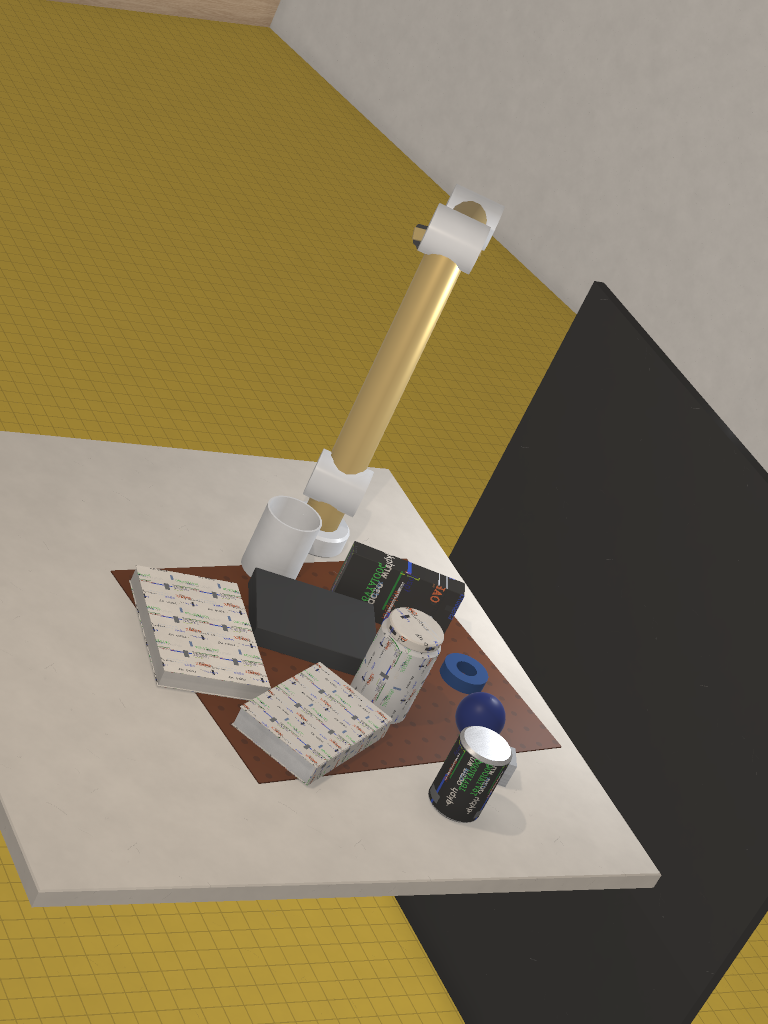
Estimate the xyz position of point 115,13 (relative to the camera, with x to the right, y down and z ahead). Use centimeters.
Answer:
(-80.9, -150.2, 673.1)

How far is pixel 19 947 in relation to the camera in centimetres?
341.0

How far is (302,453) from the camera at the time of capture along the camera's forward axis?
16.444 feet

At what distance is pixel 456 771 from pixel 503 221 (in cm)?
380.9

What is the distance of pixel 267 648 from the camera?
9.980ft

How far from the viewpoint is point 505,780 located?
300.1 cm

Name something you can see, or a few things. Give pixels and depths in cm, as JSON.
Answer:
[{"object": "book", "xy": [198, 634], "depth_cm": 295.7}]

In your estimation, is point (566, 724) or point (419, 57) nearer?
point (566, 724)

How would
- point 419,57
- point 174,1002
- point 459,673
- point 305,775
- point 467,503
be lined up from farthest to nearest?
point 419,57
point 467,503
point 174,1002
point 459,673
point 305,775

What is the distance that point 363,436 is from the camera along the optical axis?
3.23 metres

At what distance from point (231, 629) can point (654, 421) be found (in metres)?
0.79

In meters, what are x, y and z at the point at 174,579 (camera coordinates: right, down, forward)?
(-0.285, 0.092, 3.039)

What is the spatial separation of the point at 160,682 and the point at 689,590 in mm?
863

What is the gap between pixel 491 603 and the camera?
3706 millimetres

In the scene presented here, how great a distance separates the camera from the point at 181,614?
297.8 cm

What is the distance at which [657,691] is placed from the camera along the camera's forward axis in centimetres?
335.0

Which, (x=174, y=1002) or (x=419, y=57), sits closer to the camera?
(x=174, y=1002)

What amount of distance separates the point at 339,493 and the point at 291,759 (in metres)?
0.54
